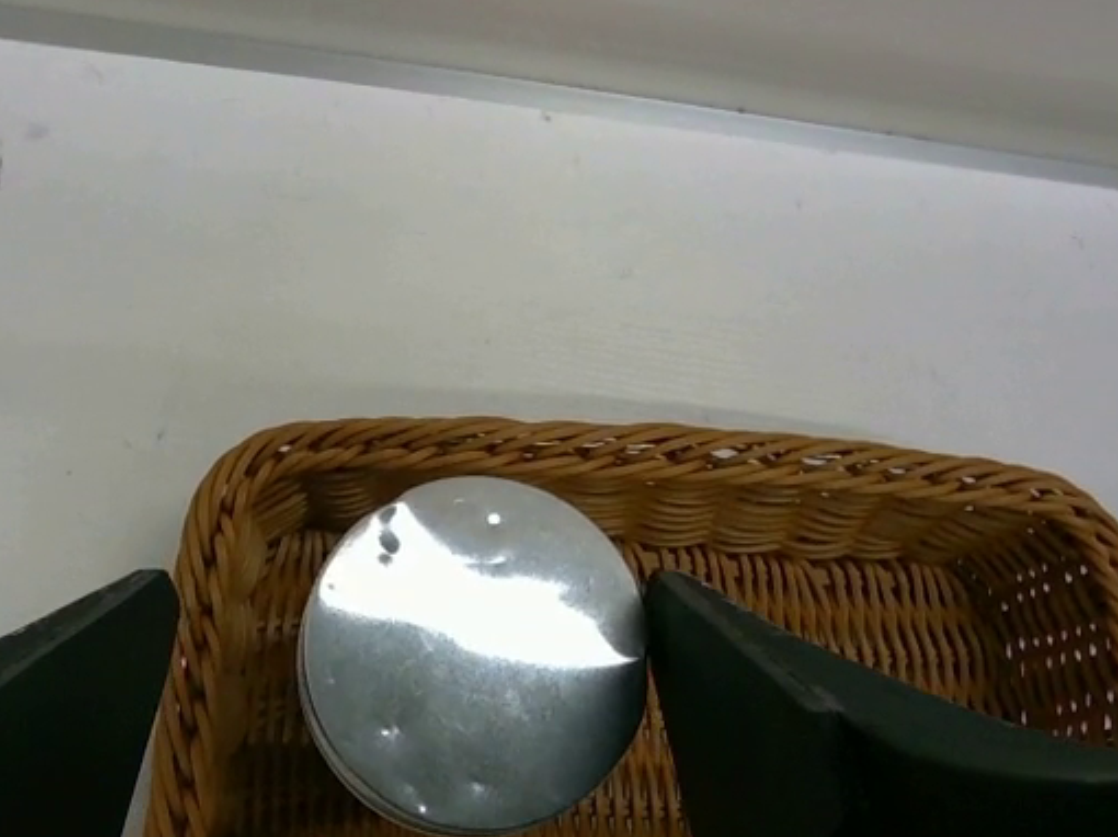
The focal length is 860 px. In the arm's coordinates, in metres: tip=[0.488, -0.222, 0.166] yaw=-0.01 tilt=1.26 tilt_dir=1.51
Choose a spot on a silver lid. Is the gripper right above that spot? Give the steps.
Silver lid: pixel (472, 656)
Going straight down, the gripper lands at: (406, 591)
Gap right in the picture ~ 0.009 m
Gap up in the picture ~ -0.014 m
Picture right, in the arm's axes = (cos(yaw), sin(yaw)) = (cos(-0.01), sin(-0.01)) = (1.000, -0.010)
Picture up, in the arm's axes = (-sin(yaw), cos(yaw)) = (0.010, 1.000)
Move = gap right * picture right + gap up * picture up = 0.009 * (1.000, -0.010) + (-0.014) * (0.010, 1.000) = (0.009, -0.014) m
New position = tip + move = (0.488, -0.222) + (0.009, -0.014) = (0.497, -0.236) m
Distance to move = sqrt(0.009**2 + (-0.014)**2) = 0.017 m
Lined up (within 0.02 m)? 0.017 < 0.02, so yes
